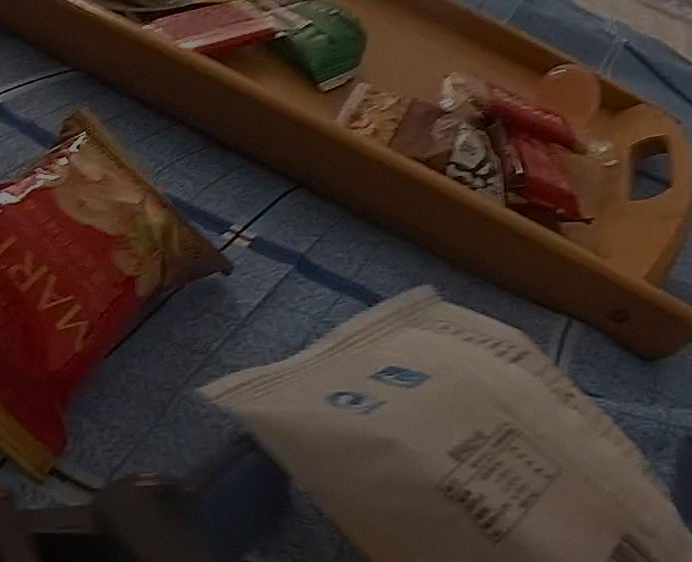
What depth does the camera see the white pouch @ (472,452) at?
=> 12.8 centimeters
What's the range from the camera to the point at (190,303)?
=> 19.7 centimeters
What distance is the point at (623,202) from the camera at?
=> 30.7 centimeters
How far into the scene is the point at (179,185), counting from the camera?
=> 23.7 centimeters
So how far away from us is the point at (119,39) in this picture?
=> 26.1 centimeters
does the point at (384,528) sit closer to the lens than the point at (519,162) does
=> Yep
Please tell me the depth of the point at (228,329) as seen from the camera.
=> 19.4 centimeters
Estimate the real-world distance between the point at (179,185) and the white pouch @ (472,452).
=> 14.6 centimeters
